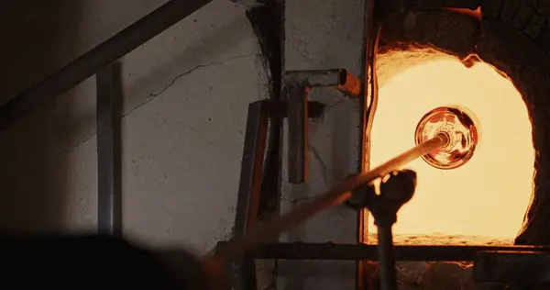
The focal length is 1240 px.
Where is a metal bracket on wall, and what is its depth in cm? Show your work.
Position in the image: (108, 150)
Opposite edges: (108, 65), (108, 234)
Size in pixels = 234 - 65 = 169 px
Real size ≈ 39.9 cm
Depth = focal length × real size / size in pixels = 1240 × 39.9 / 169 = 292.8 cm
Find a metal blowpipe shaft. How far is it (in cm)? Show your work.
Position in the image: (326, 199)
Opposite edges: (211, 260), (445, 137)
Size in pixels = √((445 - 211)² + (260 - 137)²) = 264 px
Real size ≈ 46.9 cm
Depth = focal length × real size / size in pixels = 1240 × 46.9 / 264 = 220.3 cm
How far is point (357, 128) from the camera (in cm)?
271.4
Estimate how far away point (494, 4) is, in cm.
270.6
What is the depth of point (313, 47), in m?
2.74
